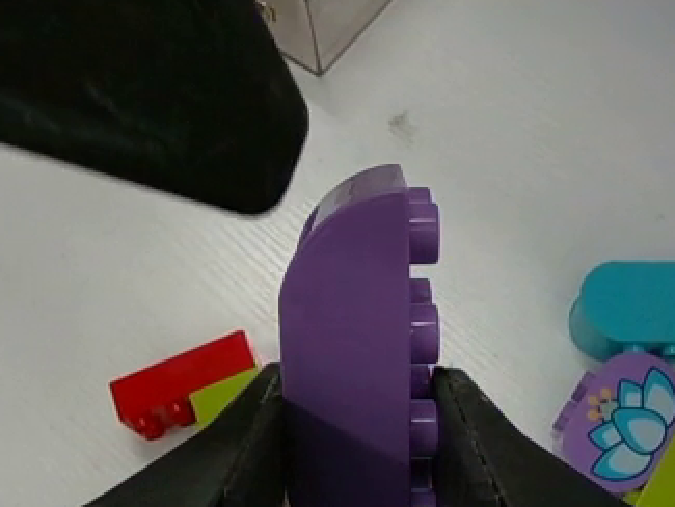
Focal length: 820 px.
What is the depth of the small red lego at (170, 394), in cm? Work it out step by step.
True size ≈ 6.3 cm
Opposite edges: (118, 417), (254, 360)
Size in pixels = √((254 - 118)² + (417 - 360)²) = 147 px
Depth = focal length × true size / size in pixels = 820 × 6.3 / 147 = 35.1 cm
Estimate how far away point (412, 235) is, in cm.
12.0
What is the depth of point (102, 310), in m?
0.405
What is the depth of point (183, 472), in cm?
9.4
